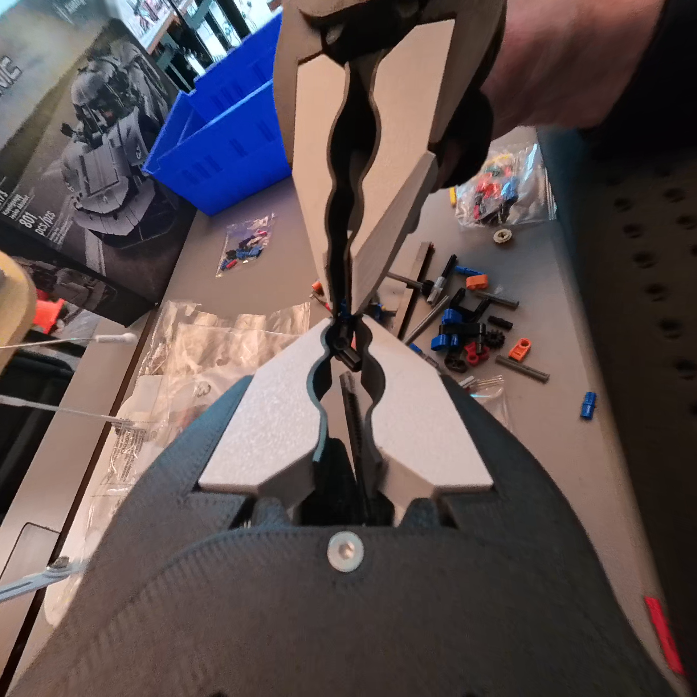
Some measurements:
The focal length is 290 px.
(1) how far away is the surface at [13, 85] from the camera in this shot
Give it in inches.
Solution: 12.9 in.
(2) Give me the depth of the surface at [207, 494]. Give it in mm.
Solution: 62 mm.
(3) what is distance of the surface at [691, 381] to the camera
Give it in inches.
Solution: 5.4 in.
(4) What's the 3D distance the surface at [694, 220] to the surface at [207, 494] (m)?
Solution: 0.267 m.
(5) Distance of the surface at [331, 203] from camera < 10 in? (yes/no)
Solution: Yes.
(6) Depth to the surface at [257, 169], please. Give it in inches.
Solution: 16.3 in.
